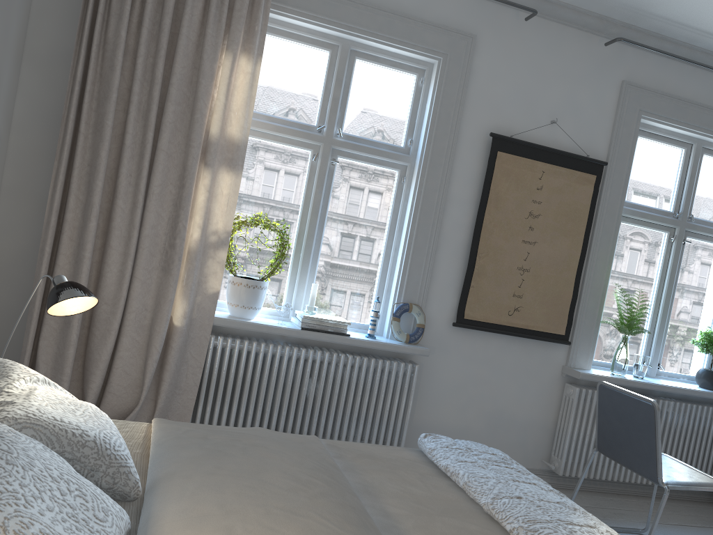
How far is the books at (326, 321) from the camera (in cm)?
336.1
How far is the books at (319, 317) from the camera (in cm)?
336.1
